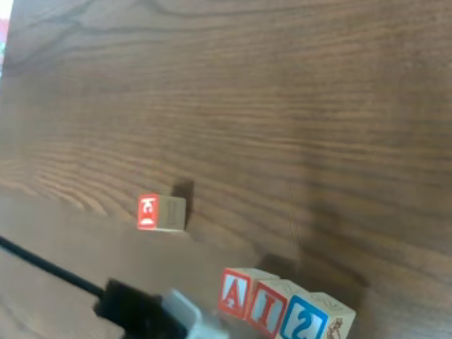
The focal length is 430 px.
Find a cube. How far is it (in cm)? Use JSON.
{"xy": [318, 321], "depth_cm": 24.9}
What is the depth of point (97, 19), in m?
0.549
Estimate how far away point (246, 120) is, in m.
0.349
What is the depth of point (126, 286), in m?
0.235
